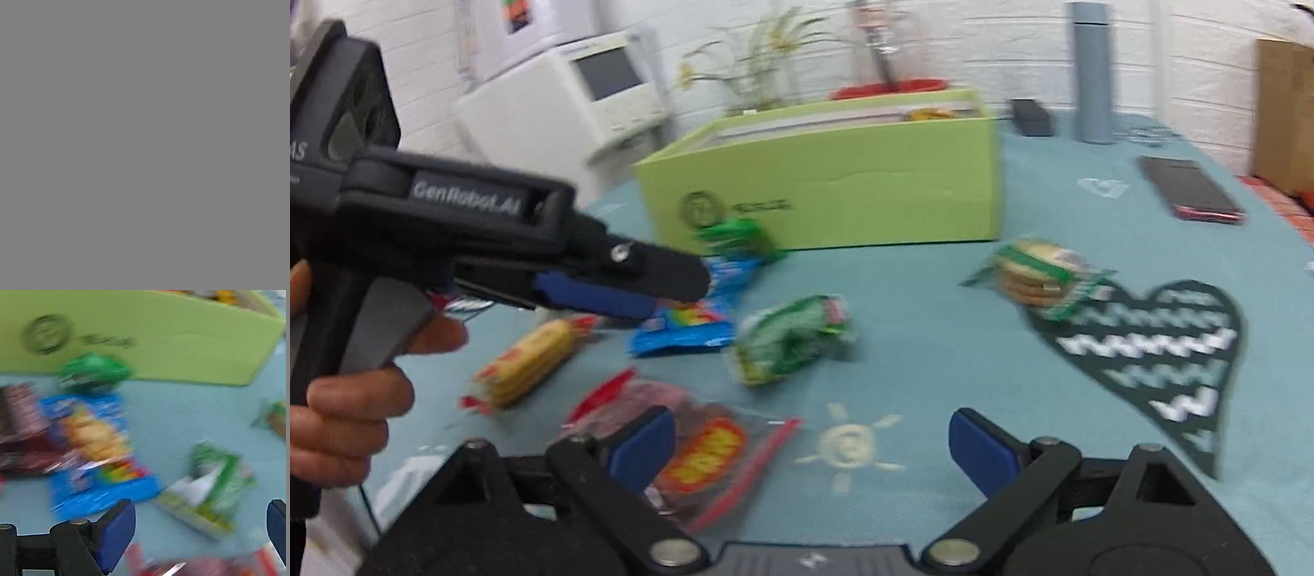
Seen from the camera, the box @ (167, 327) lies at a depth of 0.29 m.
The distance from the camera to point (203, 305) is 0.27 m.
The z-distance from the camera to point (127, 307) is 0.26 m.
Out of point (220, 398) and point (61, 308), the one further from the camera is point (220, 398).
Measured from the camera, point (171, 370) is 0.33 m away.
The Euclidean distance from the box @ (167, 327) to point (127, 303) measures 0.05 m.
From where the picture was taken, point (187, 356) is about 0.32 m away.
